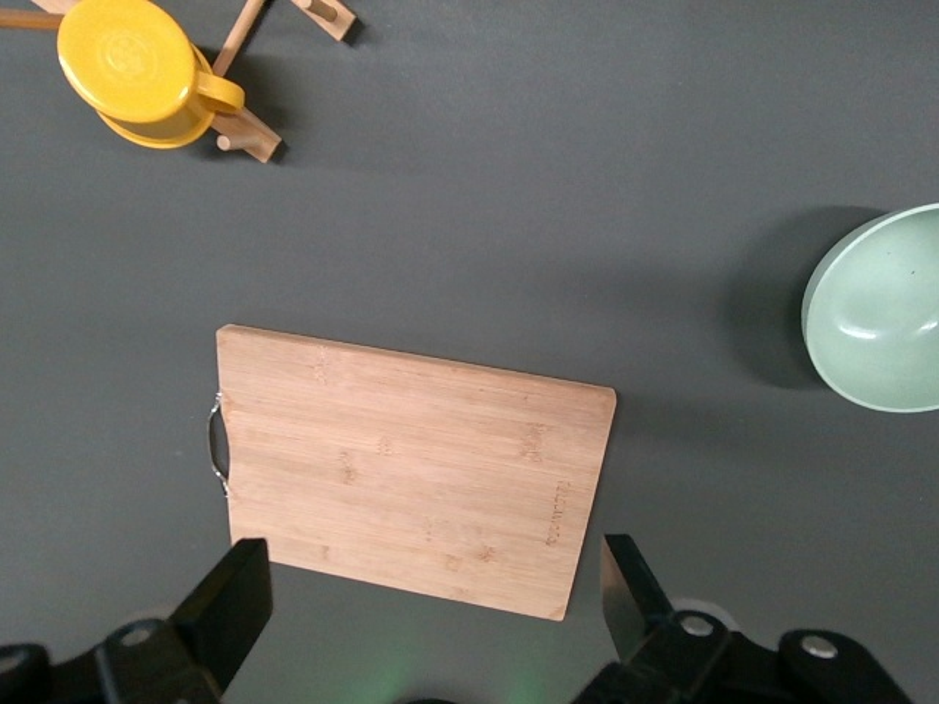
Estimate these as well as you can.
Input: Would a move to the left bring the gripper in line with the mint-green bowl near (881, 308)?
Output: no
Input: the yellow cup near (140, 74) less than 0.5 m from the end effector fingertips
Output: yes
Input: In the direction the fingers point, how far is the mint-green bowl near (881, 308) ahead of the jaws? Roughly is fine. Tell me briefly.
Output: 0.23 m in the pointing direction.
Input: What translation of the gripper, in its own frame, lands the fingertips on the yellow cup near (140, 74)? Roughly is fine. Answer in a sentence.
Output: It's 0.18 m left, 0.21 m up and 0.17 m forward in the gripper's frame.
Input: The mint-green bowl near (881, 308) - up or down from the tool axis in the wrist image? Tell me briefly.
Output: Shift up.
